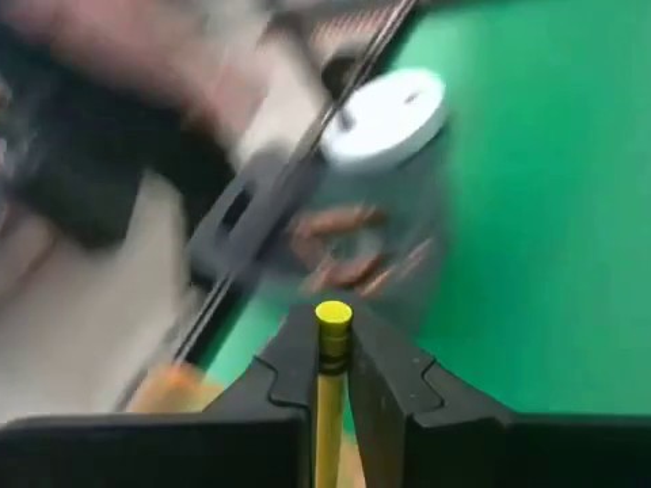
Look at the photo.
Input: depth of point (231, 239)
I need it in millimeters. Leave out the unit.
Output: 409
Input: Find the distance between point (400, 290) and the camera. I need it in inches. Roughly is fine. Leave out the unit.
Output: 11
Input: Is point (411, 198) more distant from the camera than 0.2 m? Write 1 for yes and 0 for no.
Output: 1
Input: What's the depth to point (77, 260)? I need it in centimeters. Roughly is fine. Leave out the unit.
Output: 241
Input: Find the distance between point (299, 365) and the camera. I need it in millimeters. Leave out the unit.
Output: 72
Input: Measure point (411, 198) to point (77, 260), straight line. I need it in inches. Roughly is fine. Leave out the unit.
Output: 99
